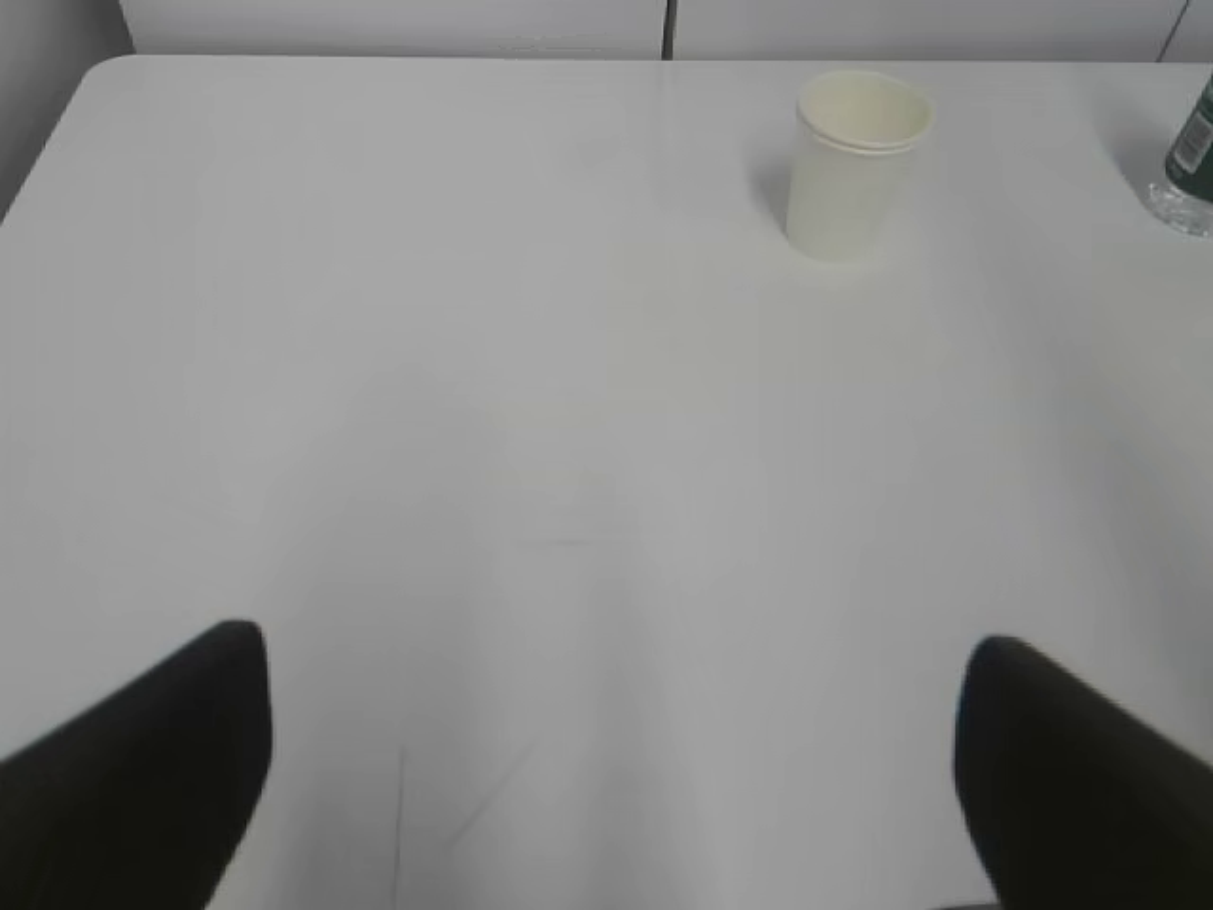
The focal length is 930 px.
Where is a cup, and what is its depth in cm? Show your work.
Position in the image: (840, 198)
Edge pixels: (849, 256), (869, 72)
Apparent size = √((869 - 849)² + (256 - 72)²) = 185 px
Physical size ≈ 10.0 cm
Depth = focal length · physical size / apparent size = 930 · 10.0 / 185 = 50.3 cm
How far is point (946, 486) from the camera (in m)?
0.432
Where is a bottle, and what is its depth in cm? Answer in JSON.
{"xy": [1181, 200], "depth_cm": 56.5}
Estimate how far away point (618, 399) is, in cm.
46.0
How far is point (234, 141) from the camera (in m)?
0.589
